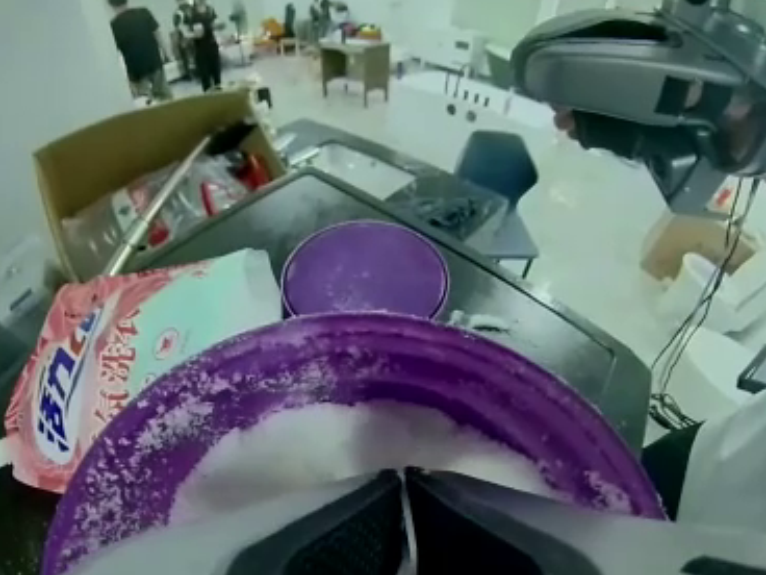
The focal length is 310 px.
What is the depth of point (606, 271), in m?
1.97
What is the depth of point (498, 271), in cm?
33.9
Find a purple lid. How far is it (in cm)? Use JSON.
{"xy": [350, 265], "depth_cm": 32.7}
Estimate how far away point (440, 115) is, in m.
2.50
